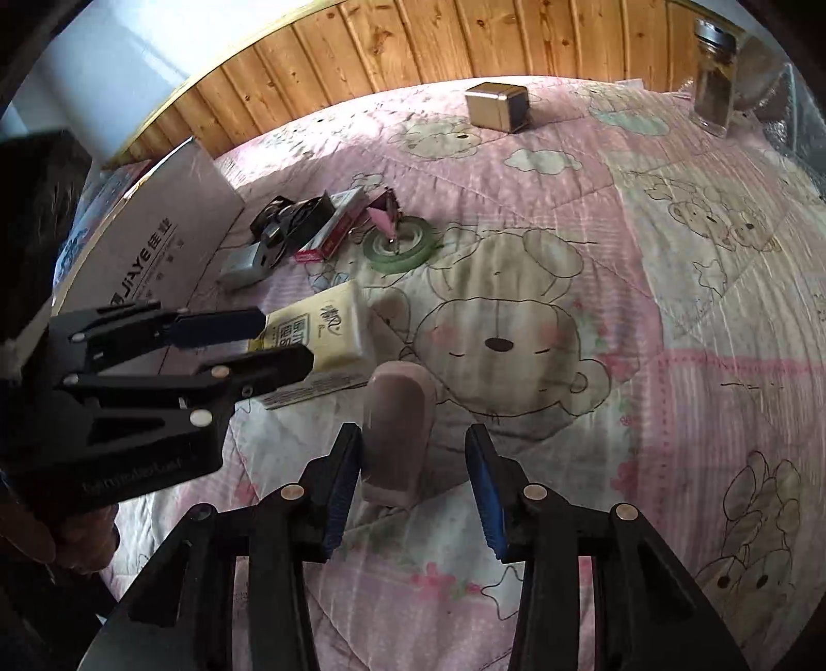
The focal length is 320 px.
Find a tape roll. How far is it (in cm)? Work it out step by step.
Pixel: (417, 241)
Edges: (368, 259), (433, 232)
Size in pixels = sqrt((433 - 368)^2 + (259 - 232)^2) = 70 px
Real size ≈ 4.6 cm
Depth = focal length * real size / size in pixels = 320 * 4.6 / 70 = 21.0 cm
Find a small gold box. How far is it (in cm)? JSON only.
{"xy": [497, 106], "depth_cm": 23.3}
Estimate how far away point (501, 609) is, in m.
0.095
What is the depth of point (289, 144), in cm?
39.9
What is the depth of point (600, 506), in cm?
10.5
